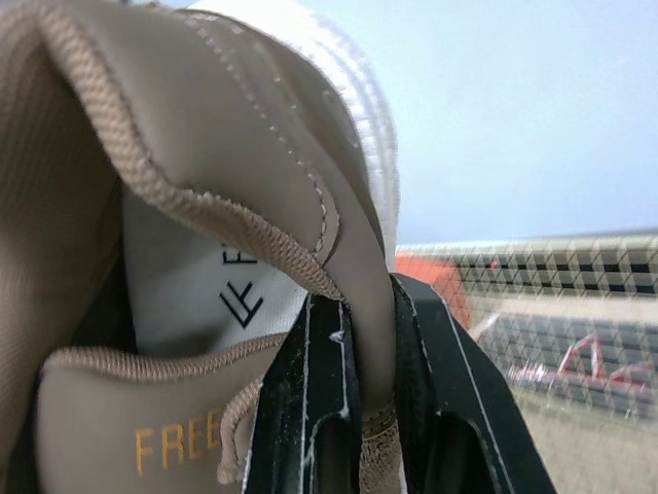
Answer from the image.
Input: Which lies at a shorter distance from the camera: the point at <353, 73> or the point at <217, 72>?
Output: The point at <217, 72>.
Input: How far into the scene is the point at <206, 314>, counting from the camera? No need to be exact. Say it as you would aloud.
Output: Eleven centimetres.
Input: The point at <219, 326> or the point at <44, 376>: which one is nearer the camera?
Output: The point at <44, 376>.
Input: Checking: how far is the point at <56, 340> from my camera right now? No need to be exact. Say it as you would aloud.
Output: Nine centimetres.
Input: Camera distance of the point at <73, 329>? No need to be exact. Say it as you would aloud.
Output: Nine centimetres.
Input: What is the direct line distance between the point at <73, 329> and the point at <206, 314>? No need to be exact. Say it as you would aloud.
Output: Three centimetres.
